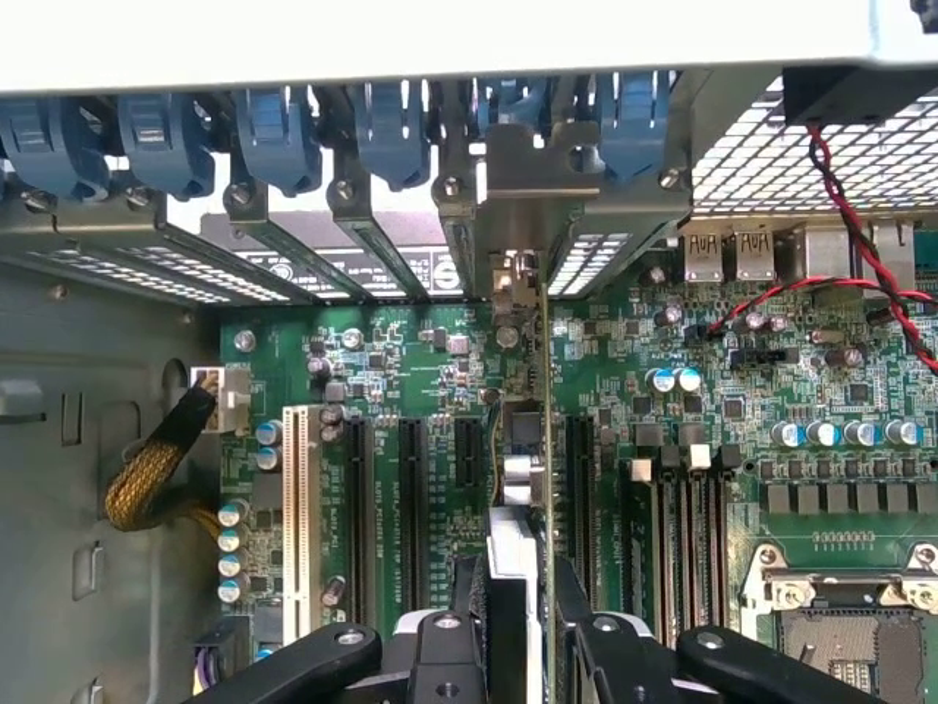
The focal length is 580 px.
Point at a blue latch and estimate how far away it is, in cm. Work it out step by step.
Position in the image: (389, 132)
Edges: (358, 139), (423, 132)
Apparent size = √((423 - 358)² + (139 - 132)²) = 65 px
True size ≈ 1.1 cm
Depth = focal length × true size / apparent size = 580 × 1.1 / 65 = 9.8 cm
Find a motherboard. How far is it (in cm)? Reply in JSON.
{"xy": [704, 426], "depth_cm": 21.2}
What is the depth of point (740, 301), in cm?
21.5
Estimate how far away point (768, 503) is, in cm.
20.7
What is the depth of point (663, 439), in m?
0.213
